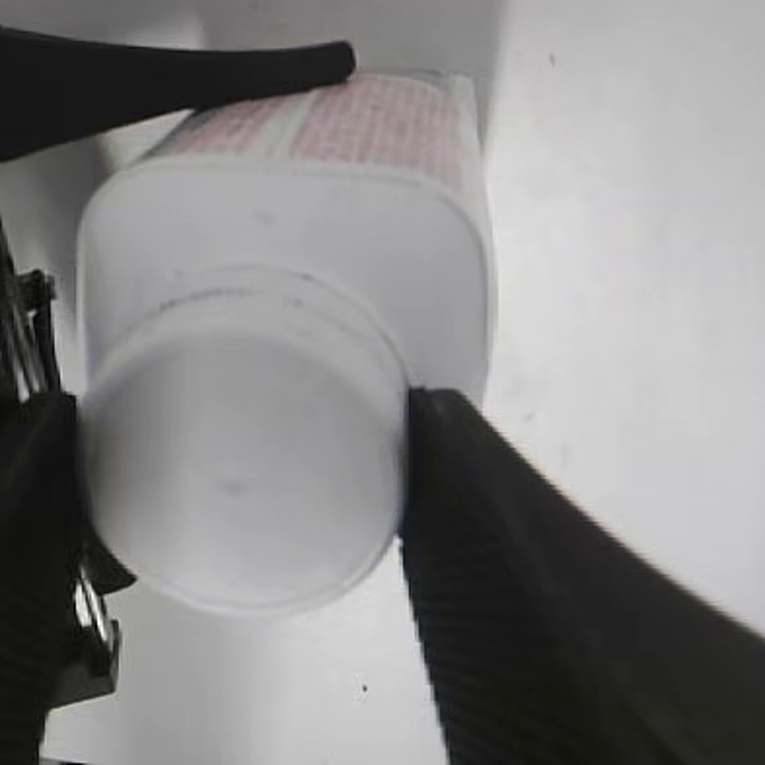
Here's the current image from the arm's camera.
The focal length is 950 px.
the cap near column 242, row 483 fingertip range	2 cm
